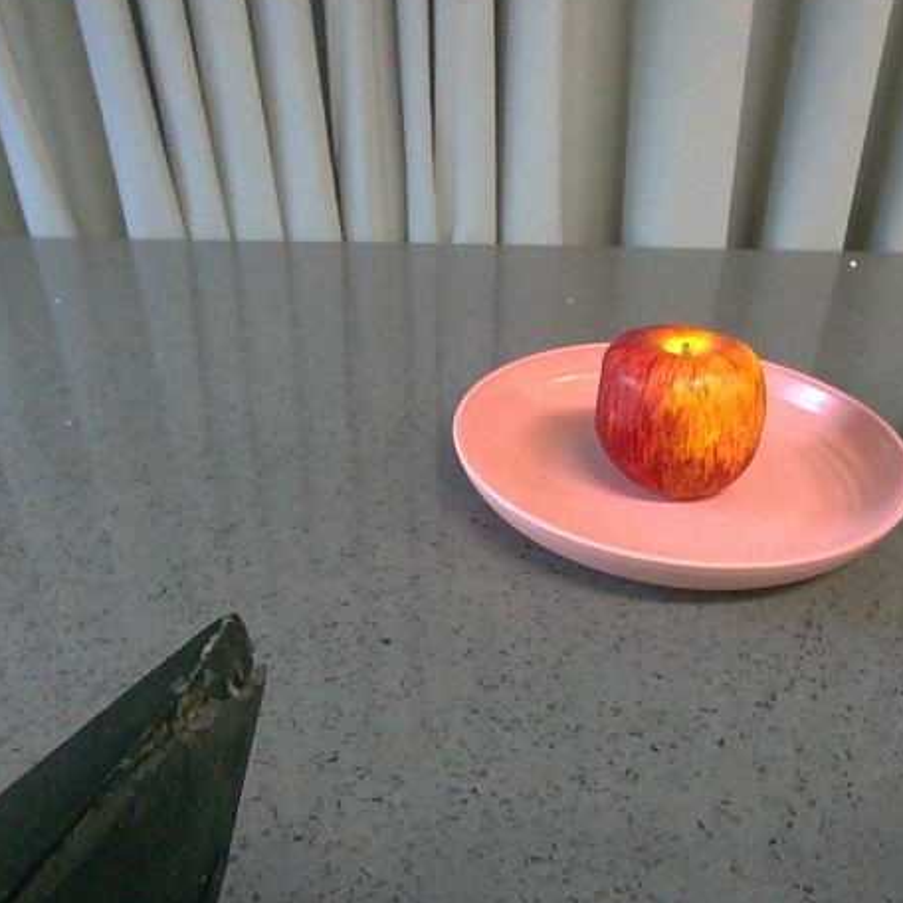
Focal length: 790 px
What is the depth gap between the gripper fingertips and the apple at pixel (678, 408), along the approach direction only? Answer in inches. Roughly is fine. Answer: About 7 inches, forward only.
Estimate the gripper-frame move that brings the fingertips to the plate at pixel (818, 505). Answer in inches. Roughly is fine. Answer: Shift 5 inches to the right, 4 inches down and 8 inches forward.
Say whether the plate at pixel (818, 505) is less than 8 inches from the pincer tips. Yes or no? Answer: no
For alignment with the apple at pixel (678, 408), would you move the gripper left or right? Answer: Right, judging by the image.
